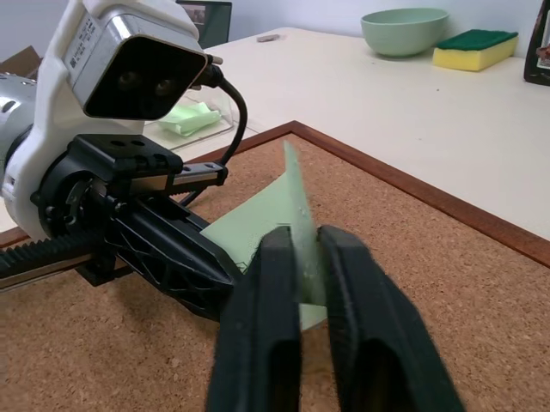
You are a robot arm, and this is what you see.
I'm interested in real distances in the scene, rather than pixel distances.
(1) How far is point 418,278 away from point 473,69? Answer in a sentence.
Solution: The direct distance between point 418,278 and point 473,69 works out to 40.7 centimetres.
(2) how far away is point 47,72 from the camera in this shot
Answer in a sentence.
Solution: Point 47,72 lies at roughly 12.5 centimetres from the camera.
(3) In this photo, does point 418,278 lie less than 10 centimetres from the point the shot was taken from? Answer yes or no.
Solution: no
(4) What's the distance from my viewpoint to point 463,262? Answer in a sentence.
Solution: Point 463,262 lies at roughly 18.1 centimetres from the camera.
